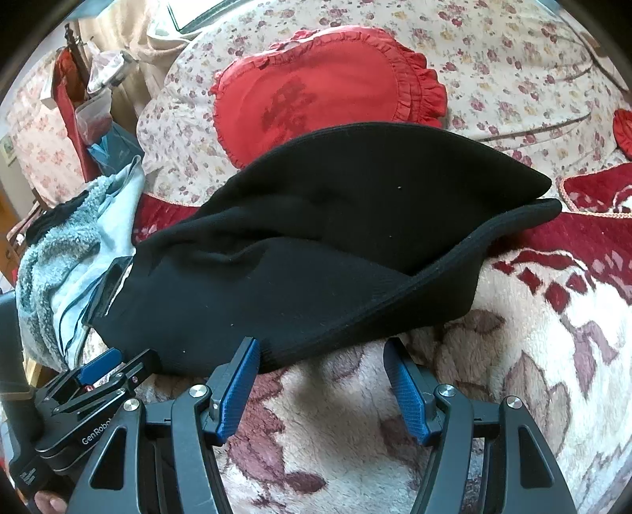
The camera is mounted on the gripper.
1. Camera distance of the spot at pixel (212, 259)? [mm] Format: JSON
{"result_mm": 224}
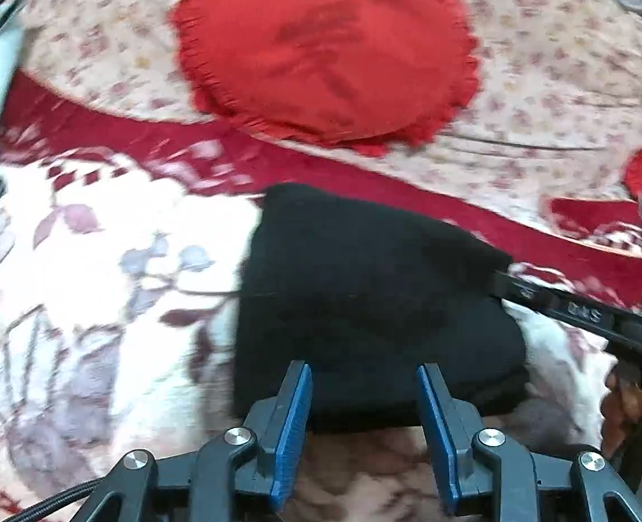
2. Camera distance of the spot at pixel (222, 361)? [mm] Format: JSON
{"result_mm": 203}
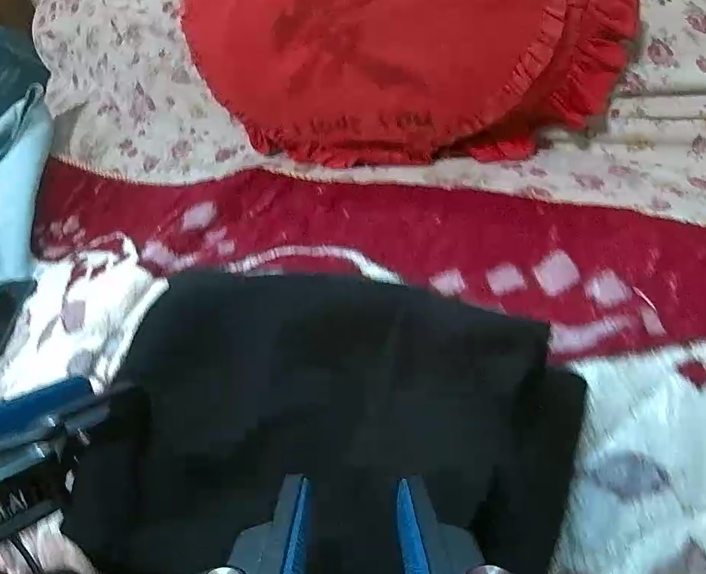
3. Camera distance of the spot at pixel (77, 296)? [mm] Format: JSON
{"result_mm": 362}
